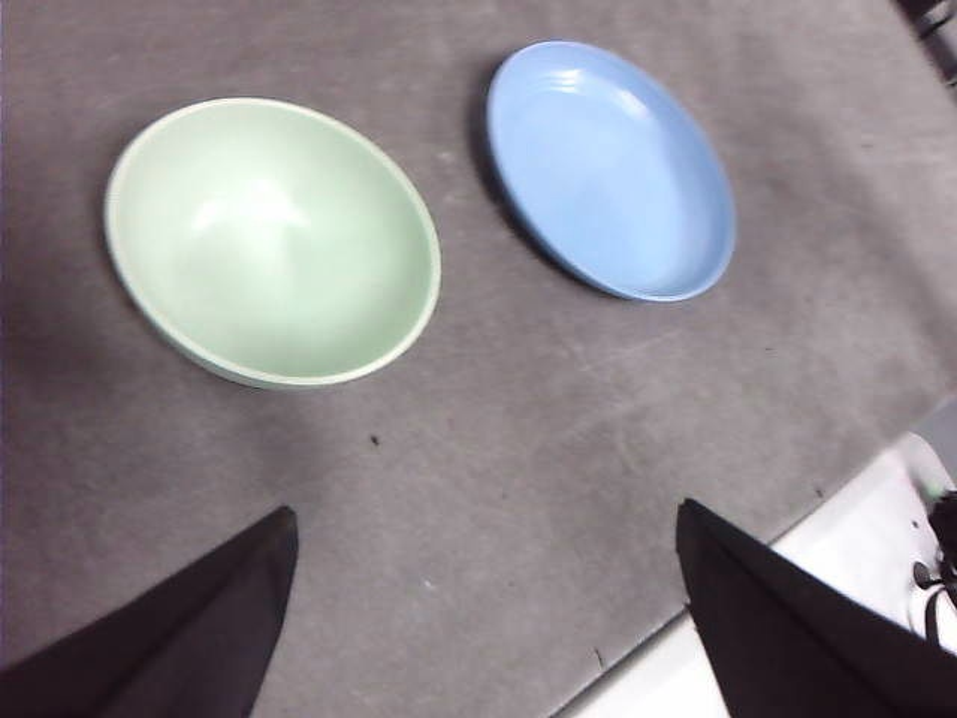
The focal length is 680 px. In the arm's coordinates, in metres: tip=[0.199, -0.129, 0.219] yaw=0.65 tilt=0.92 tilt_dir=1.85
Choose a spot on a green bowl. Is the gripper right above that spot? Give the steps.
Green bowl: at (271, 240)
Spot straight below the gripper: (288, 634)
Gap right in the image ≈ -0.036 m
Gap up in the image ≈ 0.177 m
Image right, in the arm's axes = (cos(yaw), sin(yaw)) = (cos(0.65), sin(0.65)) = (0.796, 0.605)
Image up, in the arm's axes = (-sin(yaw), cos(yaw)) = (-0.605, 0.796)
Move = gap right × image right + gap up × image up = -0.036 × (0.796, 0.605) + 0.177 × (-0.605, 0.796) = (-0.136, 0.119) m
New position = tip + move = (0.199, -0.129) + (-0.136, 0.119) = (0.063, -0.010) m
Distance to move = √((-0.136)² + 0.119²) = 0.181 m
Lined up (within 0.02 m)? 0.181 ≥ 0.02, so no
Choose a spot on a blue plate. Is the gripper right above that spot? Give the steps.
Blue plate: at (609, 171)
Spot straight below the gripper: (288, 634)
Gap right in the image ≈ 0.179 m
Gap up in the image ≈ 0.310 m
Image right, in the arm's axes = (cos(yaw), sin(yaw)) = (cos(0.65), sin(0.65)) = (0.796, 0.605)
Image up, in the arm's axes = (-sin(yaw), cos(yaw)) = (-0.605, 0.796)
Move = gap right × image right + gap up × image up = 0.179 × (0.796, 0.605) + 0.310 × (-0.605, 0.796) = (-0.045, 0.355) m
New position = tip + move = (0.199, -0.129) + (-0.045, 0.355) = (0.154, 0.226) m
Distance to move = √((-0.045)² + 0.355²) = 0.358 m
Lined up (within 0.02 m)? 0.358 ≥ 0.02, so no
